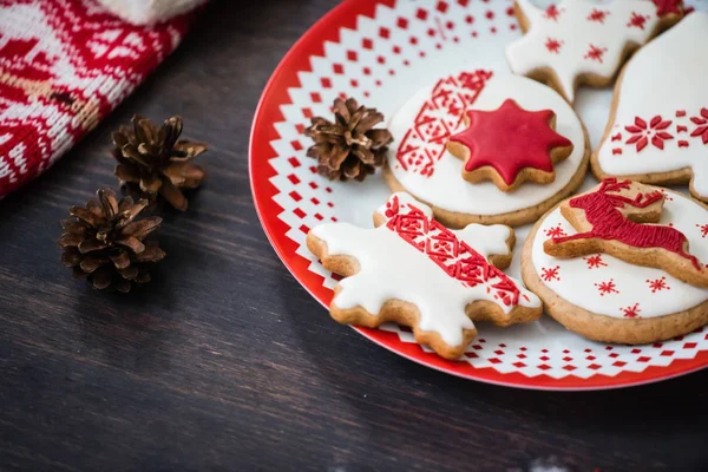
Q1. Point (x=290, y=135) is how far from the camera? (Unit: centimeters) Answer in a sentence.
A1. The camera is separated from point (x=290, y=135) by 43.7 cm.

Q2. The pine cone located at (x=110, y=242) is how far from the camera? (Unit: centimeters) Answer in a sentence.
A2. The camera is separated from the pine cone located at (x=110, y=242) by 39.8 cm.

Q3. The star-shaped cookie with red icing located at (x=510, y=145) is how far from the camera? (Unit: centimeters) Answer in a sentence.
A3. The camera is separated from the star-shaped cookie with red icing located at (x=510, y=145) by 40.9 cm.

